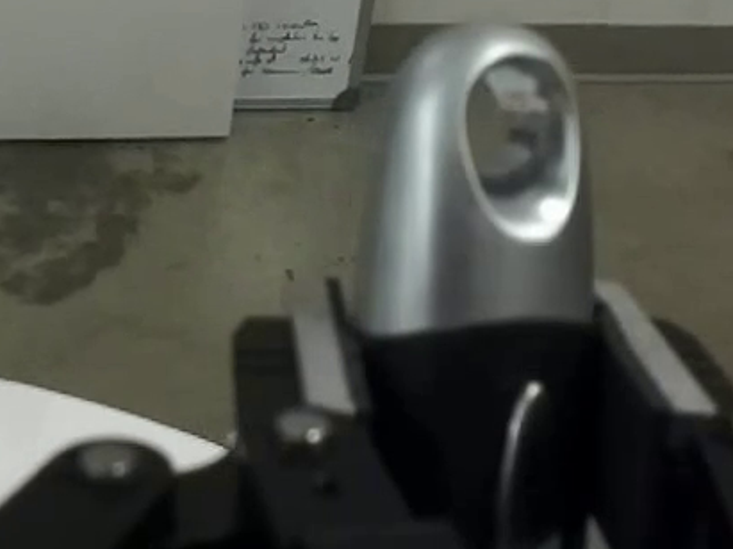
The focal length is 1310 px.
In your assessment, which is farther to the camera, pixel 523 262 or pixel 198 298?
pixel 198 298

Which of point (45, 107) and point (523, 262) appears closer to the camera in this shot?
point (523, 262)

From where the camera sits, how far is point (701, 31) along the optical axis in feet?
7.061

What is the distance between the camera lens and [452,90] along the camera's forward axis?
0.510 feet

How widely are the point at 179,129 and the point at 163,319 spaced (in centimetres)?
34.4

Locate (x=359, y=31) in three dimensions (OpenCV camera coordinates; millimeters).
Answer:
(-13, -364, 1954)

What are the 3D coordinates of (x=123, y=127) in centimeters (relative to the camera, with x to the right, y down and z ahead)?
(-34.9, -21.1, 184.6)

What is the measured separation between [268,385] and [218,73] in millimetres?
1714

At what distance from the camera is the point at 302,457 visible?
124 mm

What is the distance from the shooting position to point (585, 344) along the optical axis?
0.156 metres

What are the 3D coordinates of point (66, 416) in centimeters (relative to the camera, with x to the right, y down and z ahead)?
(-12.8, 6.1, 55.0)

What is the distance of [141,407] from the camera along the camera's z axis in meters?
1.550

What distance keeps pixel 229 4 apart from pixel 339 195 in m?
0.321

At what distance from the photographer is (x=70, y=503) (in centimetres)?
11.2

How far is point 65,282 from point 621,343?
1.577m

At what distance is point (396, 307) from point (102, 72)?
1686 millimetres

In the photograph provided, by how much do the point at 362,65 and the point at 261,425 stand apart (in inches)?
77.73

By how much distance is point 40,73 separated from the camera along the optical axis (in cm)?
175.0

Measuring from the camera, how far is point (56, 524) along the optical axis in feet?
0.359

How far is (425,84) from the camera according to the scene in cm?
15.6
